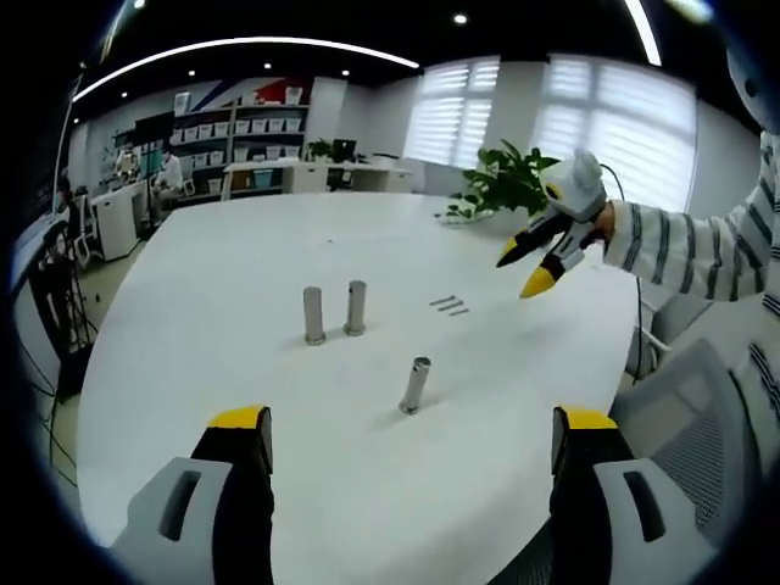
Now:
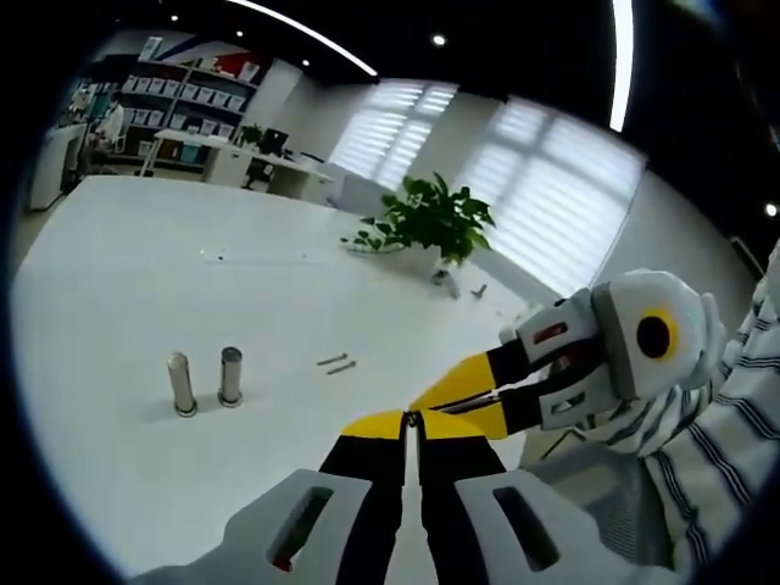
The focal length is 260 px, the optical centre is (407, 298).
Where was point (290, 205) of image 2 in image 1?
[378, 196]
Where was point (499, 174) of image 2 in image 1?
[567, 135]
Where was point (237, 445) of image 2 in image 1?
[360, 362]
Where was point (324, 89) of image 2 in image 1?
[374, 91]
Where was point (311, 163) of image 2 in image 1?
[387, 162]
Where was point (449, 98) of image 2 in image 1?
[495, 70]
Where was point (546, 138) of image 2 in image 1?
[598, 88]
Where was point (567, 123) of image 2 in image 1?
[611, 69]
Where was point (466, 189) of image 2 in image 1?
[535, 150]
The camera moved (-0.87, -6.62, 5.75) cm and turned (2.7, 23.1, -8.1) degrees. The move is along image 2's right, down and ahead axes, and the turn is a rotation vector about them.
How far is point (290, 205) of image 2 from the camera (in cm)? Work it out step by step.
Match in image 1: (378, 196)
Lens distortion: too large to triangulate
Depth by eye ≈ 92.2 cm
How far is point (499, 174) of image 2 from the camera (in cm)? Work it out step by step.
Match in image 1: (567, 135)
Lens distortion: too large to triangulate
Depth by eye ≈ 235.9 cm
